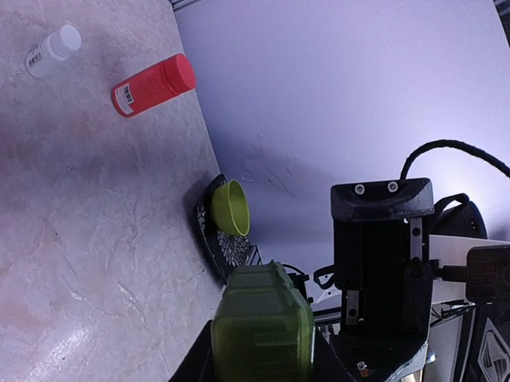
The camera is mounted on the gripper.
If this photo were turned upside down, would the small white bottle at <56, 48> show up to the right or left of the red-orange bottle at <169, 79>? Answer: Right
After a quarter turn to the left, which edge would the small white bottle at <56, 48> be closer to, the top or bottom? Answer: Bottom
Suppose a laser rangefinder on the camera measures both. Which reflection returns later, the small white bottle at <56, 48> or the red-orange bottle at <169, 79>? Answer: The red-orange bottle
